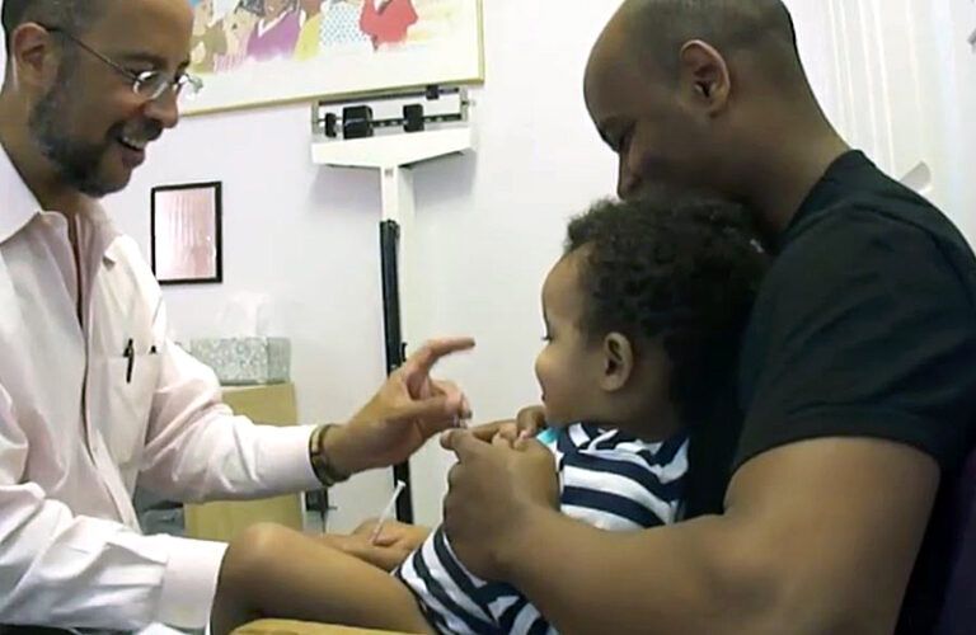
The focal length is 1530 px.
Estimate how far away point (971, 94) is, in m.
1.407
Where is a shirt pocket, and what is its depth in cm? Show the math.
Location: (127, 404)
Endpoints: (120, 465), (135, 352)
Apparent span = √((135 - 120)² + (465 - 352)²) = 114 px
Real span ≈ 12.1 cm
Distance from the camera = focal length · real span / apparent span = 1530 · 12.1 / 114 = 162.4 cm
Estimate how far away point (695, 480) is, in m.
1.150
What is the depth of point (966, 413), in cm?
102.6
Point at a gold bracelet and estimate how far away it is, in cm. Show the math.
Location: (323, 457)
Endpoints: (315, 428), (331, 485)
Apparent span = √((331 - 315)² + (485 - 428)²) = 59 px
Real span ≈ 6.3 cm
Distance from the camera = focal length · real span / apparent span = 1530 · 6.3 / 59 = 163.4 cm
